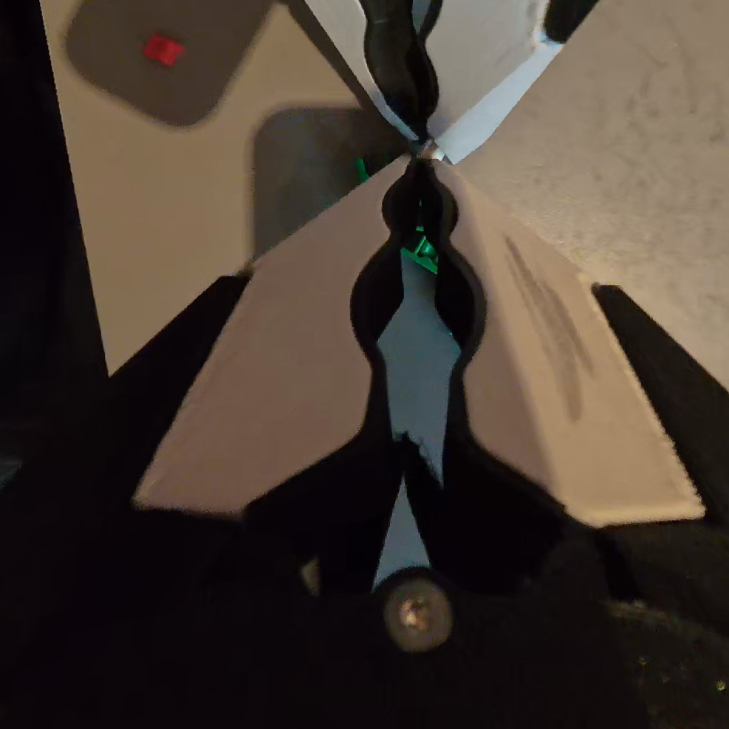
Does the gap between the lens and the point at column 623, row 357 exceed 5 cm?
yes
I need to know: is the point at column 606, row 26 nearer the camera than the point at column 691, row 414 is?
no
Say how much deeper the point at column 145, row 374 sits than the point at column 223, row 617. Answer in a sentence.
The point at column 145, row 374 sits 2.6 cm further back.
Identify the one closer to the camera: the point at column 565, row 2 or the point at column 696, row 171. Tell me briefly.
Closer: the point at column 565, row 2
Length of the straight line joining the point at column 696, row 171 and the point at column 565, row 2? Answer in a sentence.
I get 9.1 cm.
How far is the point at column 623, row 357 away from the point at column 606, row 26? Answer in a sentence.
My estimate is 11.0 cm.
